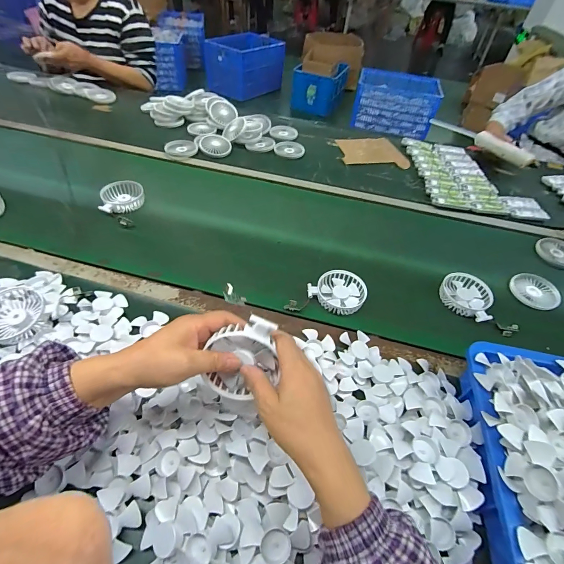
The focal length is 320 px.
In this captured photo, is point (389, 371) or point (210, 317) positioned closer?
point (210, 317)

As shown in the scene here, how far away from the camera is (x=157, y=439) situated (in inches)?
16.16

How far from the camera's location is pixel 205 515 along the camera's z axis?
358 millimetres

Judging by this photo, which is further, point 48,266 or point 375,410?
point 48,266

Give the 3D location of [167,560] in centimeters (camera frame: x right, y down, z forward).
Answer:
(-12.3, 29.8, 34.8)

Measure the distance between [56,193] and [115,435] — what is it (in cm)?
64.2

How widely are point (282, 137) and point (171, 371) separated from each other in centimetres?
95.0

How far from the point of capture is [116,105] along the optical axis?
1151 millimetres

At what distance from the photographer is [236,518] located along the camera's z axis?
1.172 feet

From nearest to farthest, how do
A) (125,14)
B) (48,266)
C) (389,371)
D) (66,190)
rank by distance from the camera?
1. (389,371)
2. (48,266)
3. (66,190)
4. (125,14)

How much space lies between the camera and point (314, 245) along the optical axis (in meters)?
0.719

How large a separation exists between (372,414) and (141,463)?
0.303 meters

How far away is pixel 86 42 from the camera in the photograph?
50.45 inches

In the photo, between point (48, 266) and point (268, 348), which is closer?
point (268, 348)

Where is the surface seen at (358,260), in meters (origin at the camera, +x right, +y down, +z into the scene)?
(0.164, -0.045, 0.698)

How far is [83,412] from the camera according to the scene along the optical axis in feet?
1.051

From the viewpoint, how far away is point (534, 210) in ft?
2.812

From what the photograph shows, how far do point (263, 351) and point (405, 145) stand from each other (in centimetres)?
102.0

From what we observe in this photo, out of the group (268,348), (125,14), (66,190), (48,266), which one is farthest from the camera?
(125,14)

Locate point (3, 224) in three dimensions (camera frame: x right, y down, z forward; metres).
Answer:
(-0.606, -0.126, 0.706)

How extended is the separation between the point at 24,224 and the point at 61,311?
31.0cm

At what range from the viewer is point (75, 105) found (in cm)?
116.4

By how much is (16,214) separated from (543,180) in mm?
1437
